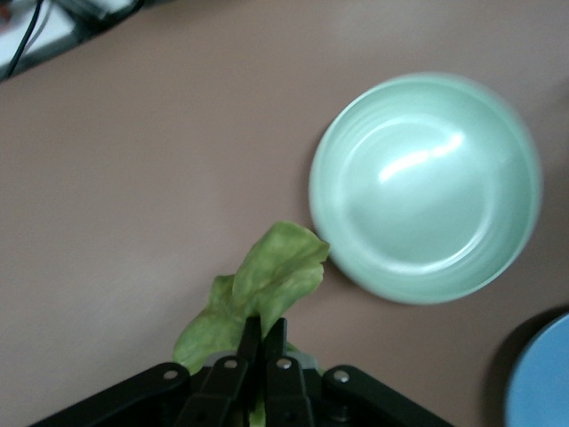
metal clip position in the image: not visible
the spot at x=73, y=125 distance from lens (centimeters): 33.3
the spot at x=316, y=252 depth value (centimeters): 16.7
pixel of the wrinkly green lettuce leaf: x=263, y=283
